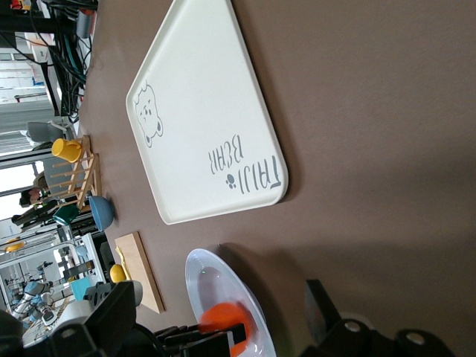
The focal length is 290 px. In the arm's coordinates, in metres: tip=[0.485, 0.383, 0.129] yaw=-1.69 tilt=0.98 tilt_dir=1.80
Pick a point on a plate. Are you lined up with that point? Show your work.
Plate: pixel (204, 279)
Spot straight below the gripper: (354, 215)
Gap right in the picture ≈ -0.213 m
Gap up in the picture ≈ -0.206 m
Picture right, in the arm's axes = (cos(yaw), sin(yaw)) = (cos(-1.69), sin(-1.69)) = (-0.119, -0.993)
Picture up, in the arm's axes = (-sin(yaw), cos(yaw)) = (0.993, -0.119)
Move = gap right · picture right + gap up · picture up = -0.213 · (-0.119, -0.993) + (-0.206) · (0.993, -0.119) = (-0.179, 0.236) m
New position = tip + move = (0.485, 0.383) + (-0.179, 0.236) = (0.306, 0.619) m
Distance to move = √((-0.179)² + 0.236²) = 0.296 m
Lined up (within 0.02 m)? 0.296 ≥ 0.02, so no
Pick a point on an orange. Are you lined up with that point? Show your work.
Orange: pixel (223, 318)
Spot straight below the gripper: (354, 215)
Gap right in the picture ≈ -0.130 m
Gap up in the picture ≈ -0.202 m
Picture right, in the arm's axes = (cos(yaw), sin(yaw)) = (cos(-1.69), sin(-1.69)) = (-0.119, -0.993)
Picture up, in the arm's axes = (-sin(yaw), cos(yaw)) = (0.993, -0.119)
Move = gap right · picture right + gap up · picture up = -0.130 · (-0.119, -0.993) + (-0.202) · (0.993, -0.119) = (-0.185, 0.153) m
New position = tip + move = (0.485, 0.383) + (-0.185, 0.153) = (0.300, 0.536) m
Distance to move = √((-0.185)² + 0.153²) = 0.240 m
Lined up (within 0.02 m)? 0.240 ≥ 0.02, so no
